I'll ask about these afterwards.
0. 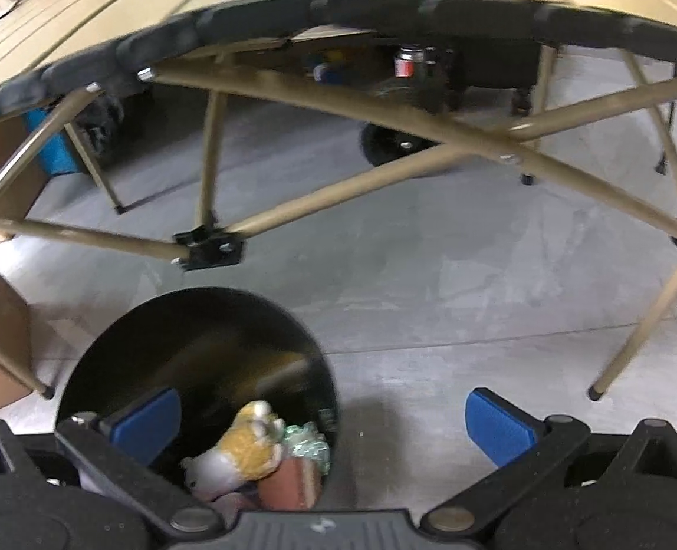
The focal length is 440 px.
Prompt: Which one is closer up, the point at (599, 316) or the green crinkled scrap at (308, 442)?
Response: green crinkled scrap at (308, 442)

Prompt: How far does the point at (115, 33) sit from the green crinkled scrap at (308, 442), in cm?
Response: 44.9

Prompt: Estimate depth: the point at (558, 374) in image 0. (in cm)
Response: 53.3

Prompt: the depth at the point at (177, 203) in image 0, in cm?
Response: 83.9

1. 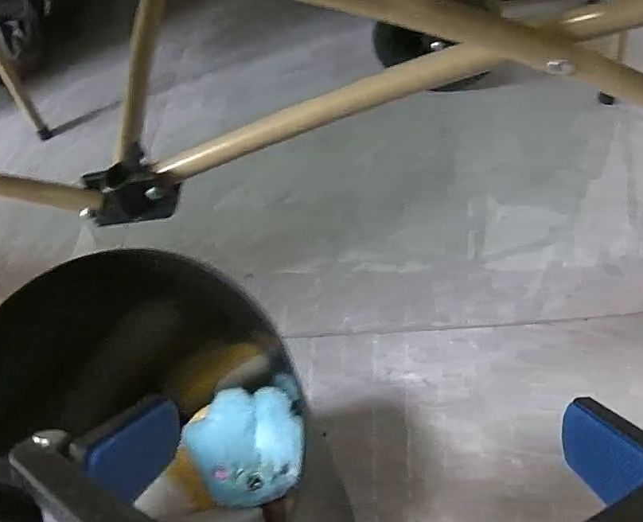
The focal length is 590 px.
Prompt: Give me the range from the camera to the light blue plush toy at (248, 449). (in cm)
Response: 38.9

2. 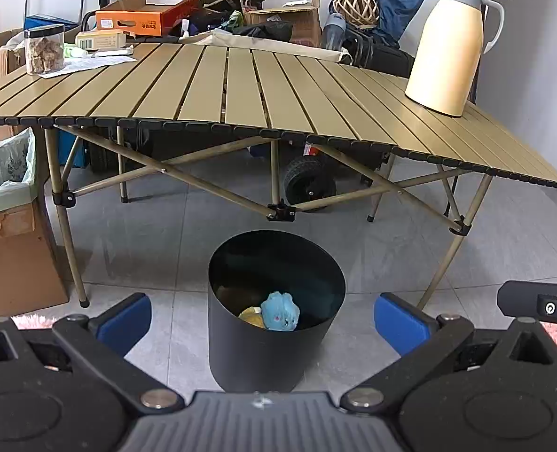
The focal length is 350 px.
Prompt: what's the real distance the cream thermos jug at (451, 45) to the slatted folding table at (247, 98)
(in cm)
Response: 44.7

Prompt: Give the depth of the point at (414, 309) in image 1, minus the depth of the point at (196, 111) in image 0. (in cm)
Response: -48.6

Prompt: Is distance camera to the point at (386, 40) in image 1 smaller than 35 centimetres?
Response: no

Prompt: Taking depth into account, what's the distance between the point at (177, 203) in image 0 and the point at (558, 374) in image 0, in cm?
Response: 74.9

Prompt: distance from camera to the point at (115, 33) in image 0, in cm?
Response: 11.3

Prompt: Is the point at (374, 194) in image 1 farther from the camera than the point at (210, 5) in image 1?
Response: no

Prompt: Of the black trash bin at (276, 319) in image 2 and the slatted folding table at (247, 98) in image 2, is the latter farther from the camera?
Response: no

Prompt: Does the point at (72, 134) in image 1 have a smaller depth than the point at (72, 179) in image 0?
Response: yes

